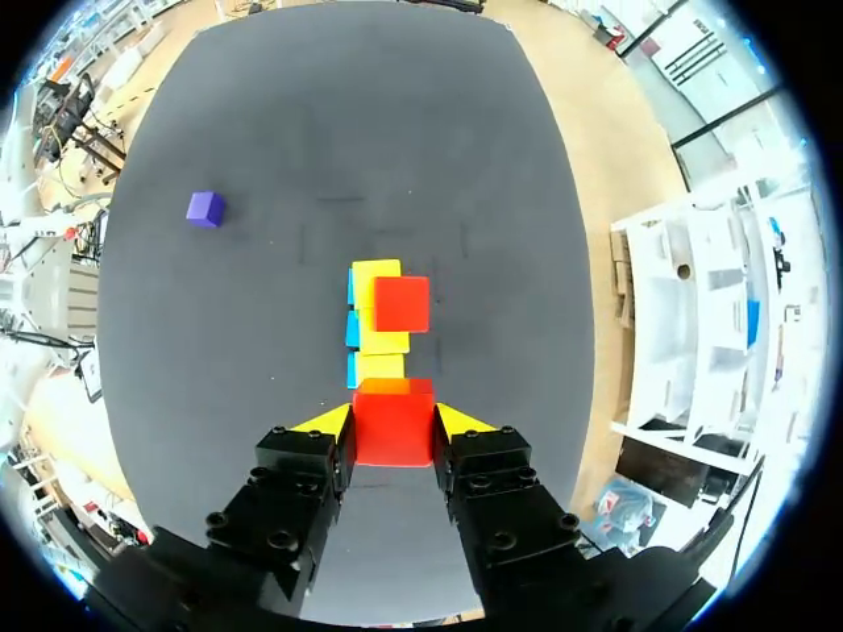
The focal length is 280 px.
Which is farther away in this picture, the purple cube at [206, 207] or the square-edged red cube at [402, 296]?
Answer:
The purple cube sits farther back.
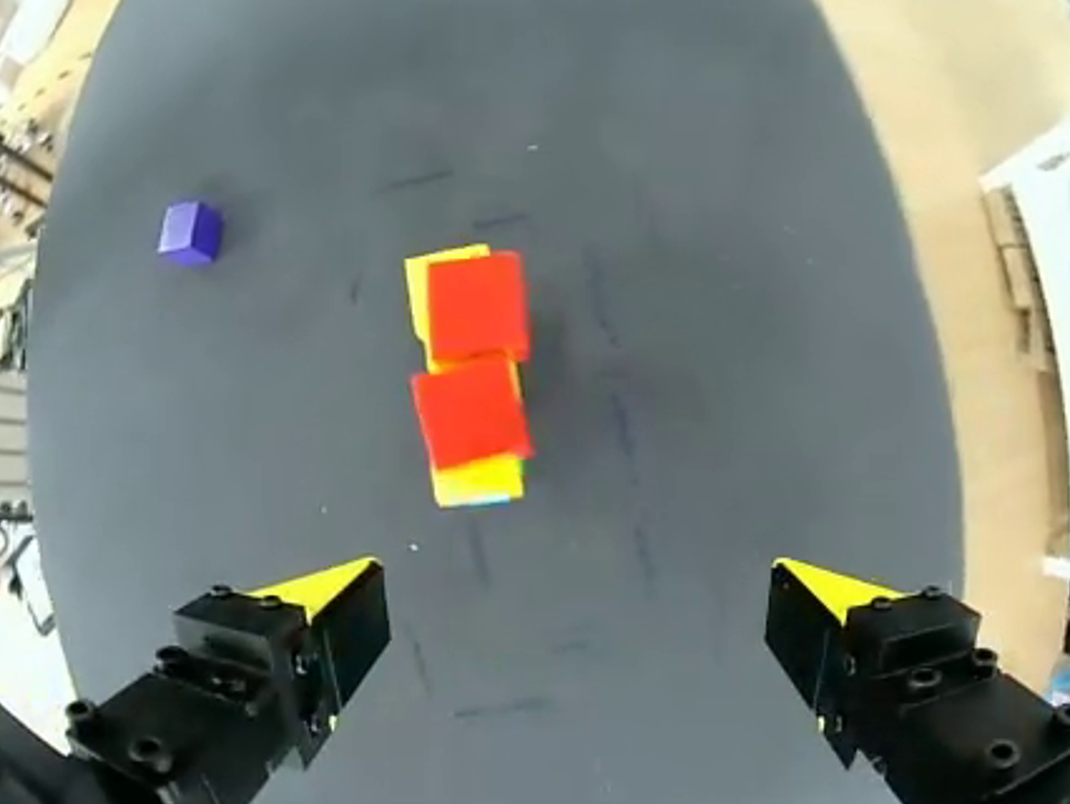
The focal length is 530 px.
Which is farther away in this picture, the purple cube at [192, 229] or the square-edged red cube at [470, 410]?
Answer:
The purple cube sits farther back.
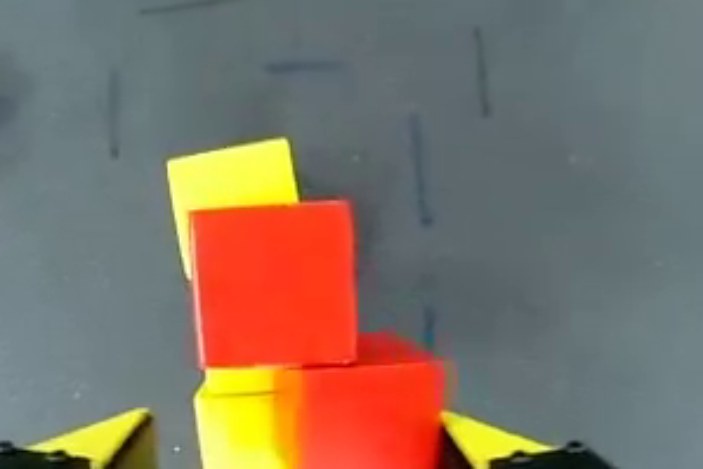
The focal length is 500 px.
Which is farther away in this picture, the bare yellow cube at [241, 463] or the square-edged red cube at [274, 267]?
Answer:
The bare yellow cube sits farther back.
